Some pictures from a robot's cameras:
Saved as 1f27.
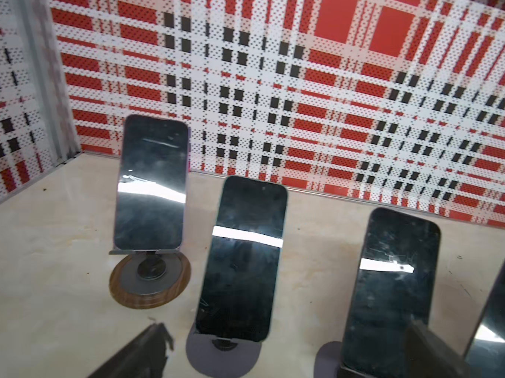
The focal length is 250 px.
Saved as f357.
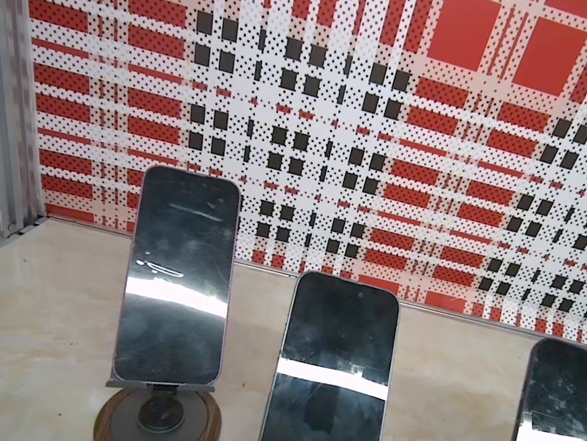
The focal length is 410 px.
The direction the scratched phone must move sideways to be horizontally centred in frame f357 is right.
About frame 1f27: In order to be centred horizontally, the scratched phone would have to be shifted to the left.
